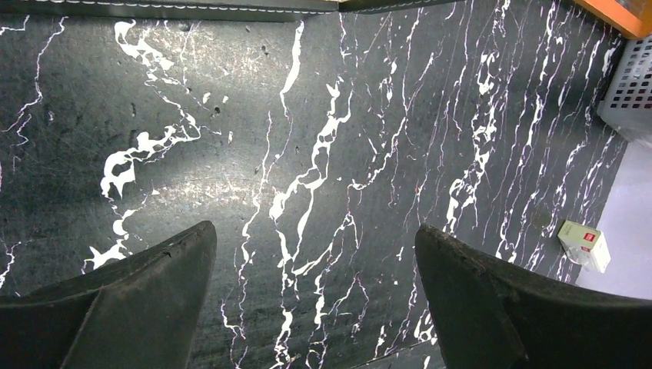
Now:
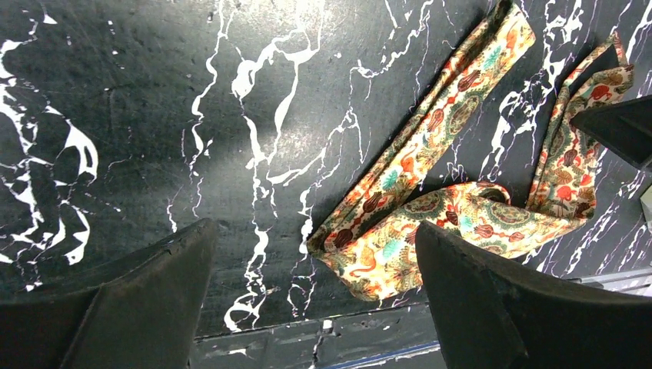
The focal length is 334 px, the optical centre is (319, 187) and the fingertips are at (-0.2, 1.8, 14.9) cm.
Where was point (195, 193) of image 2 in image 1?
[241, 292]
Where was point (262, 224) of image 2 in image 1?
[288, 306]
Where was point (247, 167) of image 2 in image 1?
[278, 266]
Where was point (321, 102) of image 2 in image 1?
[329, 212]
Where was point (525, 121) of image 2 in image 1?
[468, 197]
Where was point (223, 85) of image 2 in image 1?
[263, 212]
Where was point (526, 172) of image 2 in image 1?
[473, 232]
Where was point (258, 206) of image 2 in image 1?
[285, 293]
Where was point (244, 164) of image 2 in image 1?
[276, 265]
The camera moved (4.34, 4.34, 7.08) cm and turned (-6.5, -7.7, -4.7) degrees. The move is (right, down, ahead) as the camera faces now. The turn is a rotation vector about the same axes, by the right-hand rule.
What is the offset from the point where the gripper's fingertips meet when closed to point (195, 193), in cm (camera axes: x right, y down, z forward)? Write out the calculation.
Match in image 1: (241, 292)
Lens distortion: small
Corrected for the turn = (241, 292) rotated by (6.5, 7.7, 4.7) degrees = (282, 245)
Shift in x = 282 - 195 = 87 px
Pixels from centre = 282 - 319 = -37 px
Depth = (focal length · move right - pixels from centre · move ahead) / shift = (334 · 4.34 - (-37) · 7.08) / 87 = (1449.56 - (-261.96)) / 87 = 1711.52 / 87 = 19.7 cm
Right of the camera = (x - centre x) · depth / focal length = (195 - 319) · 19.7 / 334 = -7.3 cm
Down from the camera = (y - centre y) · depth / focal length = (193 - 187) · 19.7 / 334 = 0.4 cm
From the fingertips = (right, down, depth) - fingertips = (-7.3, 0.4, 19.7) - (-0.2, 1.8, 14.9) = (-7.1, -1.4, 4.8) cm
If I closed now, would that point be between the fingertips? no
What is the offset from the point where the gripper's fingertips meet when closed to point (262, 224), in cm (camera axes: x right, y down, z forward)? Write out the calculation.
Match in image 1: (288, 306)
Lens distortion: small
Corrected for the turn = (288, 306) rotated by (6.5, 7.7, 4.7) degrees = (325, 263)
Shift in x = 325 - 262 = 63 px
Pixels from centre = 325 - 319 = 6 px
Depth = (focal length · move right - pixels from centre · move ahead) / shift = (334 · 4.34 - 6 · 7.08) / 63 = (1449.56 - 42.48) / 63 = 1407.08 / 63 = 22.3 cm
Right of the camera = (x - centre x) · depth / focal length = (262 - 319) · 22.3 / 334 = -3.8 cm
Down from the camera = (y - centre y) · depth / focal length = (224 - 187) · 22.3 / 334 = 2.5 cm
From the fingertips = (right, down, depth) - fingertips = (-3.8, 2.5, 22.3) - (-0.2, 1.8, 14.9) = (-3.6, 0.7, 7.4) cm
If I closed now, would that point be between the fingertips? no
